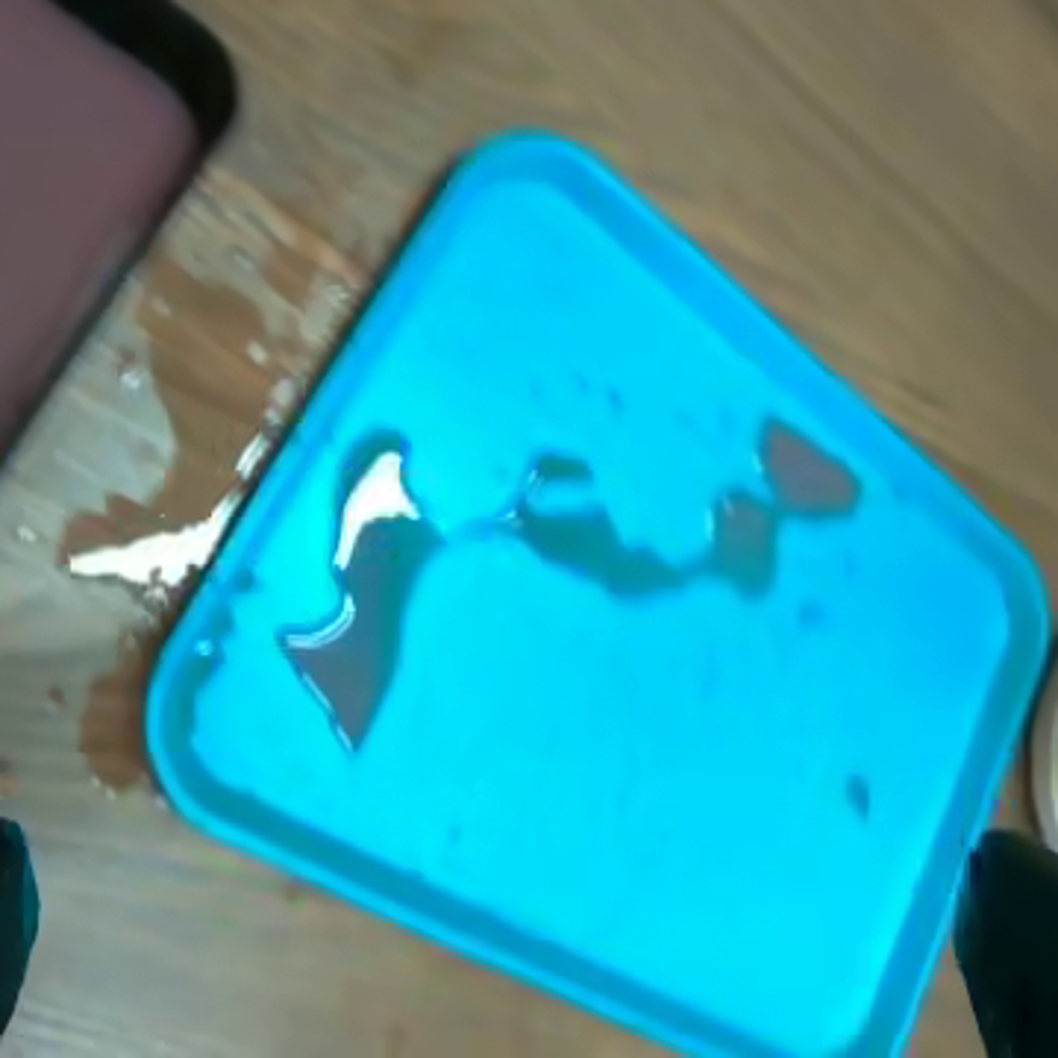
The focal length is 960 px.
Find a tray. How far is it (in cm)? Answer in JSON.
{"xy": [601, 659], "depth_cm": 41.1}
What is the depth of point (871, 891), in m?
0.482
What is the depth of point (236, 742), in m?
0.343
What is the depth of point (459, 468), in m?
0.384
